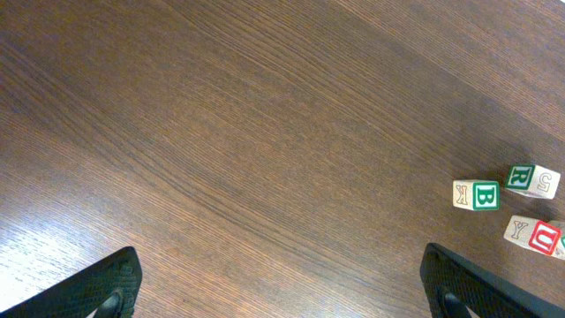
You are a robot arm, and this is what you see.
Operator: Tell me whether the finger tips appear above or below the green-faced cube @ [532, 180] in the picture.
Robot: below
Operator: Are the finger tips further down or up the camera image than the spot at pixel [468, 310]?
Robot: up
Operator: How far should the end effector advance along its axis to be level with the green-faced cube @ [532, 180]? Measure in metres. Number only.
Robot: 0.192
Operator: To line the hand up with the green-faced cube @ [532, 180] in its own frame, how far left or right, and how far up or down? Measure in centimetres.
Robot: right 26.7, down 8.1
